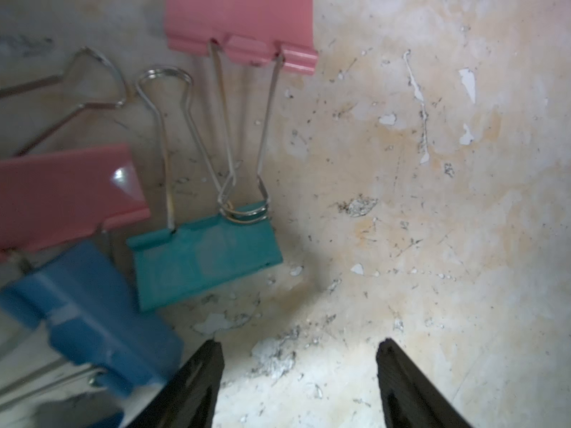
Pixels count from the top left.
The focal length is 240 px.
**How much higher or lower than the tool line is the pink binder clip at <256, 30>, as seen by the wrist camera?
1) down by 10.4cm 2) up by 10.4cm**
2)

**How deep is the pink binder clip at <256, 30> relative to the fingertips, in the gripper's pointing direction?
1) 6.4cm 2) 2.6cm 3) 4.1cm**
3)

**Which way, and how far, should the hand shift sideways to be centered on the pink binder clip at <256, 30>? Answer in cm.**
left by 1.7cm

